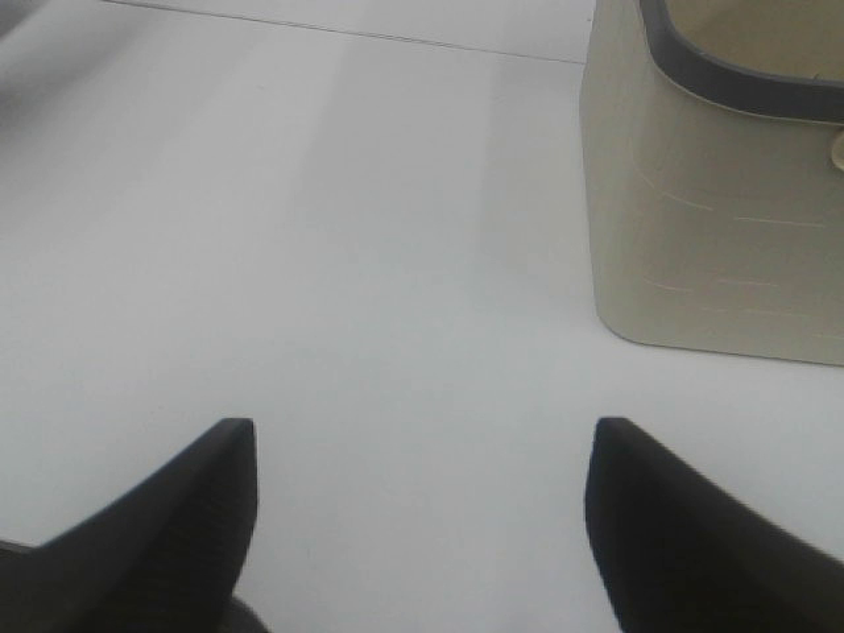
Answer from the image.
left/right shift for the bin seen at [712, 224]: right by 15.9 cm
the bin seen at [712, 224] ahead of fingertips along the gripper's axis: 23.8 cm
